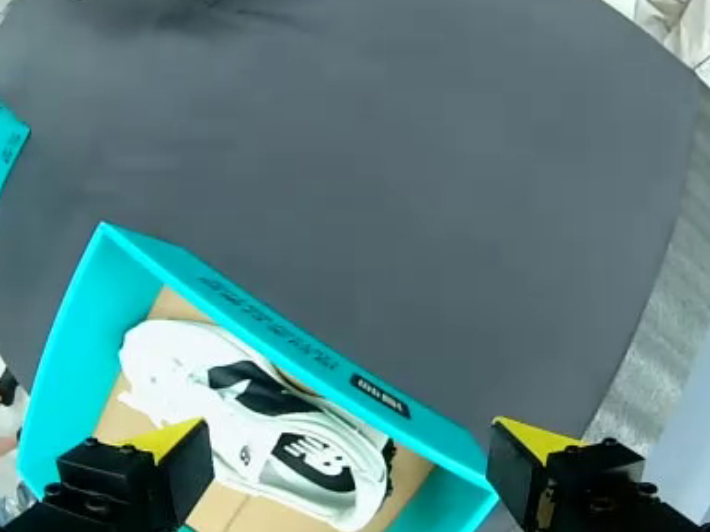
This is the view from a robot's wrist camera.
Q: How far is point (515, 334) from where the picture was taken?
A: About 37.2 centimetres.
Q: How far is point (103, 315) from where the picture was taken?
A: About 32.1 centimetres.
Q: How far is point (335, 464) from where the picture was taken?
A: About 31.5 centimetres.
